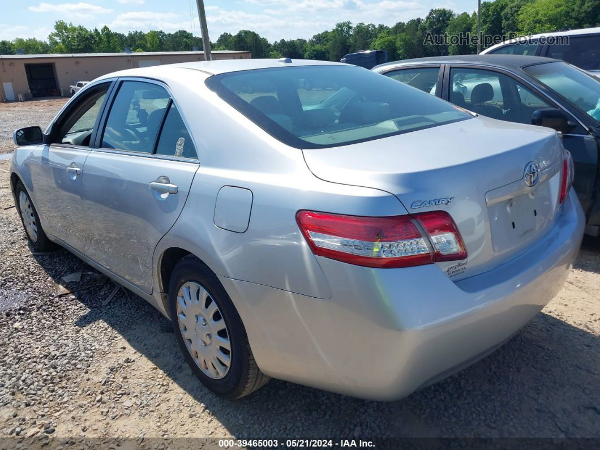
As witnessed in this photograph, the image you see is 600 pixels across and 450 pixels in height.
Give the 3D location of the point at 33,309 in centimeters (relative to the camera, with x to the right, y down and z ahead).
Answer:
(-193, 61, 360)

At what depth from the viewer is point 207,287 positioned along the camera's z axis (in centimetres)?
227

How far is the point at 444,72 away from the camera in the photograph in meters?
4.94

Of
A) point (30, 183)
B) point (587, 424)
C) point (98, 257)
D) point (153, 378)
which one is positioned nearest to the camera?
point (587, 424)

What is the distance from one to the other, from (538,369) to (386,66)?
395 cm

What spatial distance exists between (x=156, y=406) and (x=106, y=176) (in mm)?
1351

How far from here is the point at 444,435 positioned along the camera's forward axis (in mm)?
2189

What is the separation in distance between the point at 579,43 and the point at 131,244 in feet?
23.7

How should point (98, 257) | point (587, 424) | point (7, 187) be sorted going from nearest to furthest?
1. point (587, 424)
2. point (98, 257)
3. point (7, 187)

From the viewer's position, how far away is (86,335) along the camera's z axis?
3.22 meters

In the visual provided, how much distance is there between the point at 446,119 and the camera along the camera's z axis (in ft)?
8.58

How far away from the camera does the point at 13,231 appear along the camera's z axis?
5449 mm

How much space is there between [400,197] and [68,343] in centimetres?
243

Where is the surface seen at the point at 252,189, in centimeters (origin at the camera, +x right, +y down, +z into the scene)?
(-20, -15, 204)

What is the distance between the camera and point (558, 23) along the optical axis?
55185 mm

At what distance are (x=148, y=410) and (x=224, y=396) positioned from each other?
0.40m

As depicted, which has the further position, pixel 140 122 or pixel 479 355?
pixel 140 122

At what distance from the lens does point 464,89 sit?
4.81 metres

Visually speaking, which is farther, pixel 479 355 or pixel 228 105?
pixel 228 105

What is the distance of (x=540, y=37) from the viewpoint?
7.50 meters

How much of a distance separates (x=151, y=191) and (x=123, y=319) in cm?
128

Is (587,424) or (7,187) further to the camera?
(7,187)

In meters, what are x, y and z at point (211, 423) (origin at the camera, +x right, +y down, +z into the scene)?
(-0.42, 0.94, 2.37)
